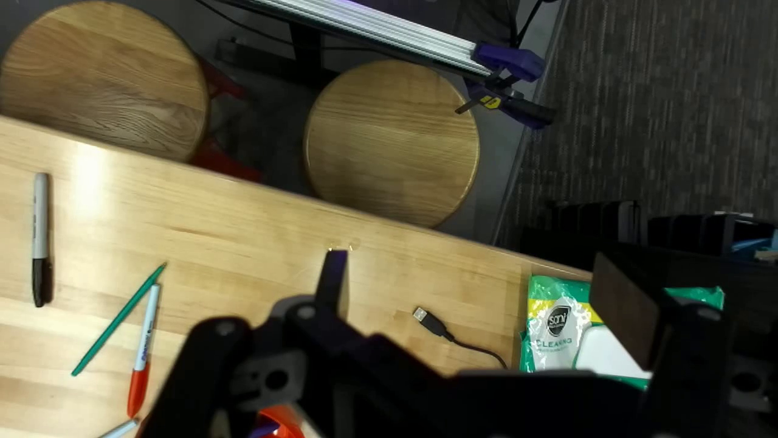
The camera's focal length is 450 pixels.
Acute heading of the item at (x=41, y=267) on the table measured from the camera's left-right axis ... 89°
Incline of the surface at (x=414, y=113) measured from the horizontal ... 0°
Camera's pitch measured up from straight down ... 9°
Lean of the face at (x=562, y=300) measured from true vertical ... 80°
